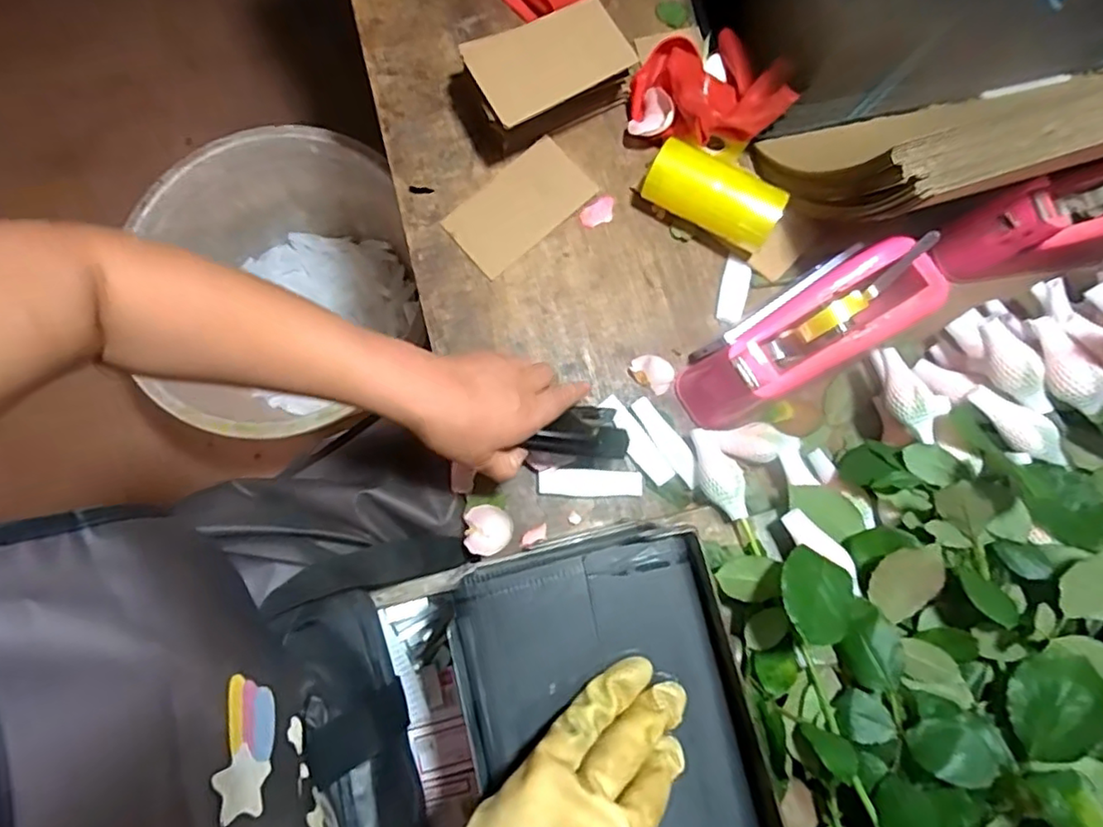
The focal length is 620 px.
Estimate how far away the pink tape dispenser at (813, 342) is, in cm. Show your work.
Edges: (674, 393), (937, 237)
Real size ~ 25.0 cm
Size in the image = sqrt((937 - 674)**2 + (393 - 237)**2) = 306 px
Distance from the camera = focal length * real size / size in the image = 620 * 25.0 / 306 = 50.7 cm
